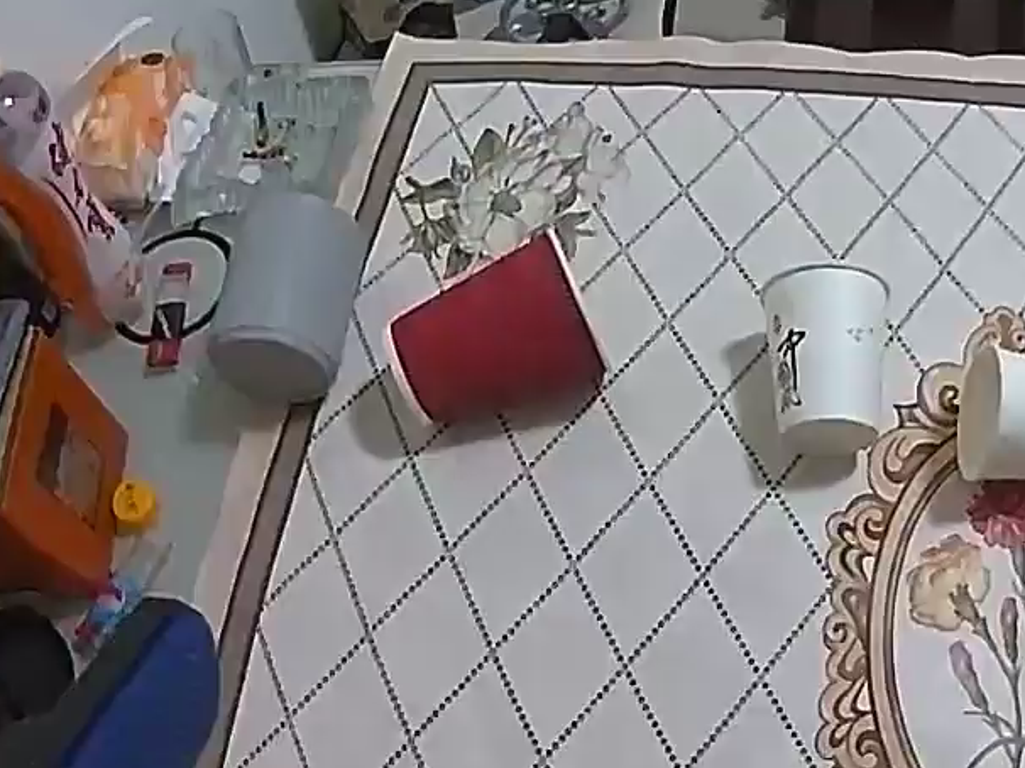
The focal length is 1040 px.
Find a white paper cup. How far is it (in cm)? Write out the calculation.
Pixel: (821, 318)
Edge pixels: (825, 264), (825, 452)
Size in pixels = 452 - 264 = 188 px
Actual size ~ 10.4 cm
Distance from the camera = focal length * actual size / size in pixels = 1040 * 10.4 / 188 = 57.5 cm
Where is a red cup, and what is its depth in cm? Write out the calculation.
Pixel: (503, 340)
Edge pixels: (399, 382), (580, 306)
Size in pixels = sqrt((580 - 399)**2 + (382 - 306)**2) = 196 px
Actual size ~ 10.9 cm
Distance from the camera = focal length * actual size / size in pixels = 1040 * 10.9 / 196 = 57.8 cm
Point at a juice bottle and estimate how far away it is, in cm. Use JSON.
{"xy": [14, 142], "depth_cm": 53.3}
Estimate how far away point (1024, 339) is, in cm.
61.4
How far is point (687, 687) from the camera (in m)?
0.503
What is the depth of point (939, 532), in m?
0.545
